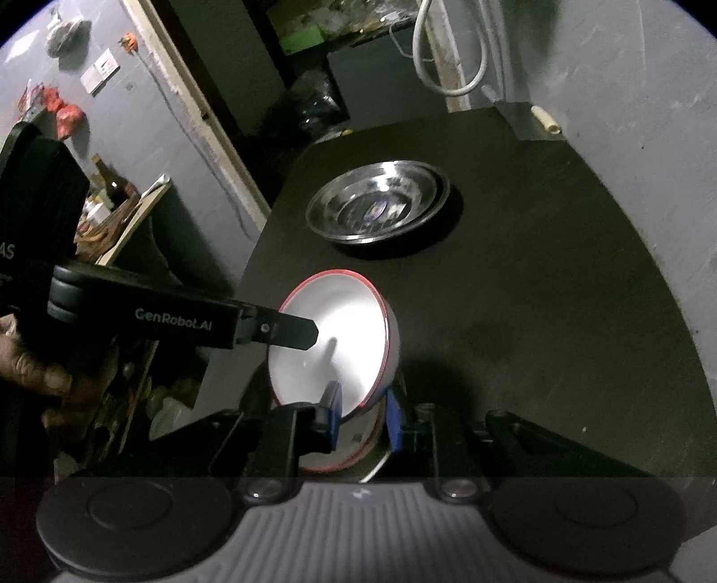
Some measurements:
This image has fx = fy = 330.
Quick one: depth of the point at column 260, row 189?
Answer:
About 108.3 cm
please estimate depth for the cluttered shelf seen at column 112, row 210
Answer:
About 95.2 cm
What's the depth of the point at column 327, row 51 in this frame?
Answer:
About 152.9 cm
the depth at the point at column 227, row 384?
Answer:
About 31.1 cm
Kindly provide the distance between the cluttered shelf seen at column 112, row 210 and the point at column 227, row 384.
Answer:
About 112.3 cm
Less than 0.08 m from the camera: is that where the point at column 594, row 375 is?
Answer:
No
